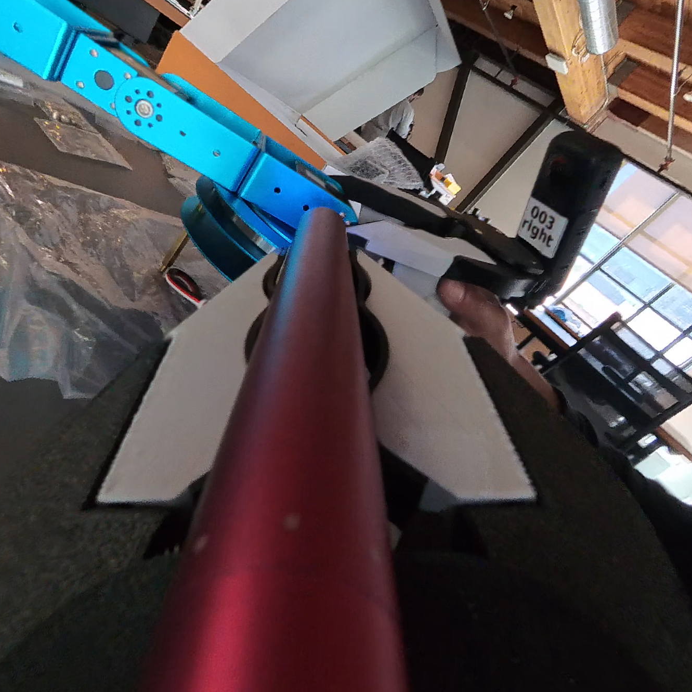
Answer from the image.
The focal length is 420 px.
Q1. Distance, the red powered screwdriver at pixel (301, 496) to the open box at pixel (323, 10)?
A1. 68.3 centimeters

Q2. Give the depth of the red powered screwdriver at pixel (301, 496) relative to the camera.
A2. 5.1 centimeters

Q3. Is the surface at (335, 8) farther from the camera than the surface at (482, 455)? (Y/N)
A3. Y

